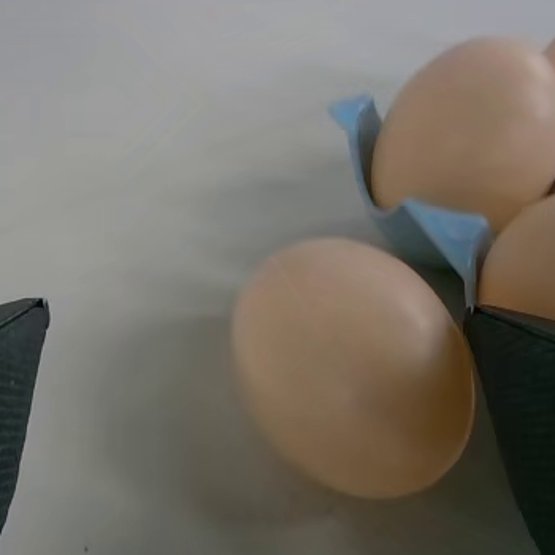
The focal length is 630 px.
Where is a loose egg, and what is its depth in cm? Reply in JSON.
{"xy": [352, 367], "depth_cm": 9.4}
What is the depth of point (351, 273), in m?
0.104
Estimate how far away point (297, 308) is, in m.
0.103
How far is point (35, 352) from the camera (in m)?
0.098
